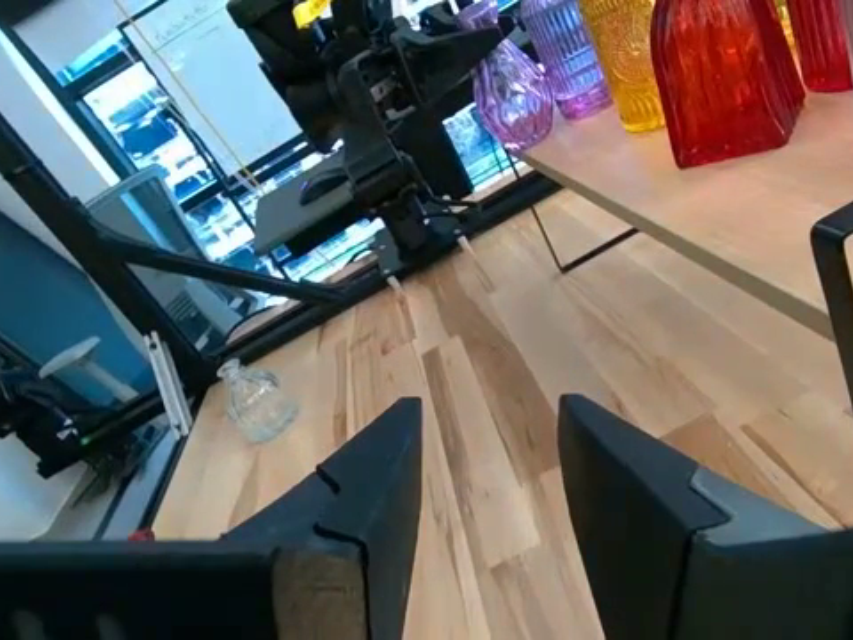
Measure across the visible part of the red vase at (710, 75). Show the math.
Actual size ≈ 6.2 cm
Edges: (660, 87), (791, 58)
Apparent size = √((791 - 660)² + (87 - 58)²) = 134 px
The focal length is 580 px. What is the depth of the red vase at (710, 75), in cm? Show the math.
Depth = focal length · actual size / apparent size = 580 · 6.2 / 134 = 26.8 cm
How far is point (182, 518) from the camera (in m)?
0.558
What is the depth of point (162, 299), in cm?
77.6
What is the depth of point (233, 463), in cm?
60.0
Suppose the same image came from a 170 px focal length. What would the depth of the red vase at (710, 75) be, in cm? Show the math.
Depth = focal length · actual size / apparent size = 170 · 6.2 / 134 = 7.9 cm
